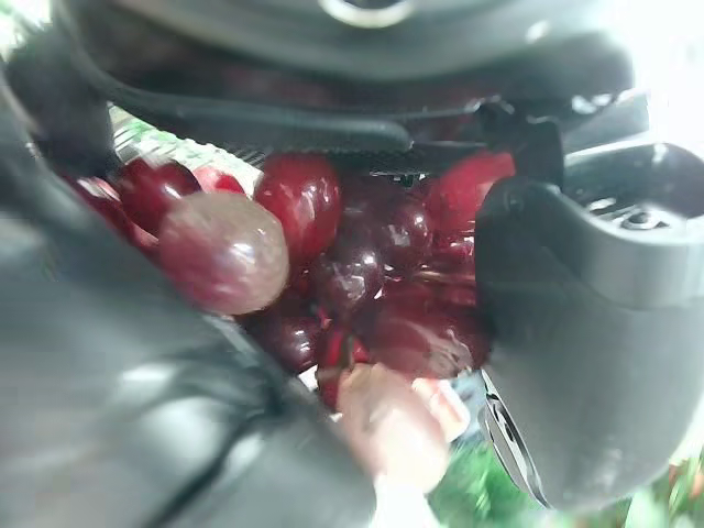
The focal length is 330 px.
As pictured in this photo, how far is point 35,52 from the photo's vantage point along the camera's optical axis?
85 mm

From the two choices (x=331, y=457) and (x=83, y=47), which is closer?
(x=83, y=47)

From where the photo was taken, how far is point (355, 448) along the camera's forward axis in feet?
0.241

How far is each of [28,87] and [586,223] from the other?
0.431 feet

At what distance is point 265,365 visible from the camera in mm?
73

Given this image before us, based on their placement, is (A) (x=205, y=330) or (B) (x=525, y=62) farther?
(A) (x=205, y=330)

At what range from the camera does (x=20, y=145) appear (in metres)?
0.072

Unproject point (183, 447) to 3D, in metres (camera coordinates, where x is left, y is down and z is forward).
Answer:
(0.039, 0.036, 0.072)

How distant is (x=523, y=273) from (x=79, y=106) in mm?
109

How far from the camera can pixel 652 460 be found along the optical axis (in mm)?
66

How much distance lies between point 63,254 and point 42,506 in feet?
0.158

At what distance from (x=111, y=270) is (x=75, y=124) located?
3.8 centimetres

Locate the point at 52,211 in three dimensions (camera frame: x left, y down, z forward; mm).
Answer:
(67, -14, 72)

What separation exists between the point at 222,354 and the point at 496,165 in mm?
76

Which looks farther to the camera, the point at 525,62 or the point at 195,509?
the point at 195,509

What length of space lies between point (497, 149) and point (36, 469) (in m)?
0.104

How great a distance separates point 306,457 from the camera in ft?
0.271

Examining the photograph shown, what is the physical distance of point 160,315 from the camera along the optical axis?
0.260ft

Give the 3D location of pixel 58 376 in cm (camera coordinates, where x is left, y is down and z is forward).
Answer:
(6.0, 2.0, 6.5)

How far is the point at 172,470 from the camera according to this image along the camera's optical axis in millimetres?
71

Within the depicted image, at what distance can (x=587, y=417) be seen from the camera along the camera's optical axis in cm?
6.7
